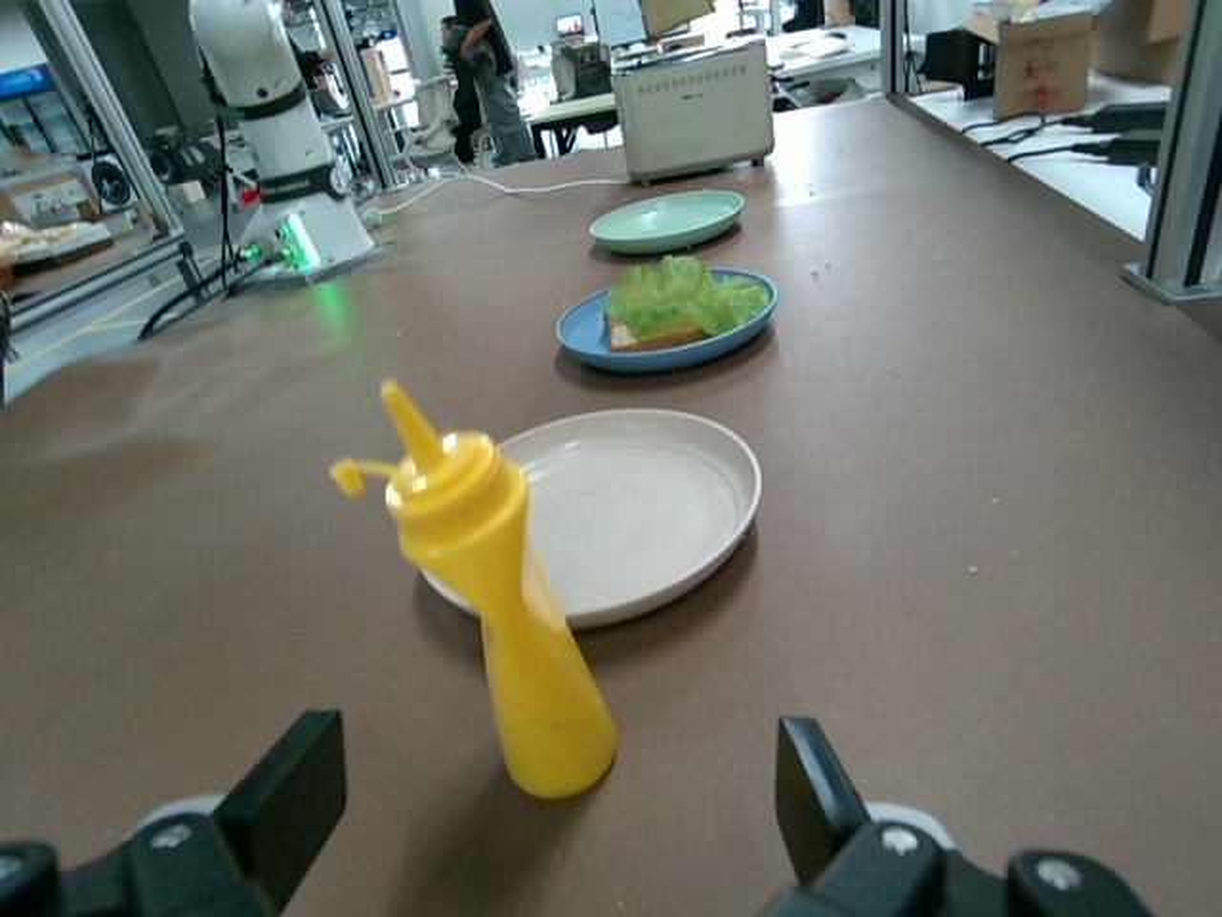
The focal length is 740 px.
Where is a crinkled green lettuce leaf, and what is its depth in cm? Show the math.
Position in the image: (655, 297)
Edge pixels: (607, 298), (768, 294)
Size in pixels = √((768 − 607)² + (298 − 294)²) = 161 px
Actual size ≈ 14.5 cm
Depth = focal length × actual size / size in pixels = 740 × 14.5 / 161 = 66.6 cm
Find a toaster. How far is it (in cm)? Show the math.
Position in the image: (694, 106)
Edge pixels: (622, 123), (771, 97)
Size in pixels = √((771 − 622)² + (123 − 97)²) = 151 px
Actual size ≈ 24.0 cm
Depth = focal length × actual size / size in pixels = 740 × 24.0 / 151 = 117.6 cm
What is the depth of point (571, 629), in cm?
35.2
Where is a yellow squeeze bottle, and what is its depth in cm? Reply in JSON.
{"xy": [455, 495], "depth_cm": 21.3}
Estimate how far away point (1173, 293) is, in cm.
54.0
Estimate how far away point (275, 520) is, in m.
0.52
